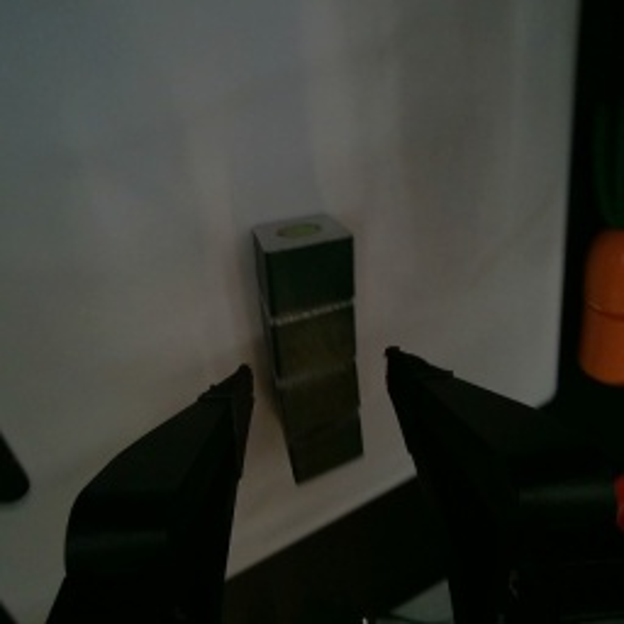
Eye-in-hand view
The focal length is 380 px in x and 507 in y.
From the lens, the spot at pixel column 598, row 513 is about 0.072 m away.
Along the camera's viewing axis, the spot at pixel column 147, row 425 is 0.206 m out.
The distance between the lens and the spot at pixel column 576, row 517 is 0.072 m.
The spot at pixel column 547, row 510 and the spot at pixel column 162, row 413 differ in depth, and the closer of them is the spot at pixel column 547, row 510.
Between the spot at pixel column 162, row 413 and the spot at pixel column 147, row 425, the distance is 0.009 m.
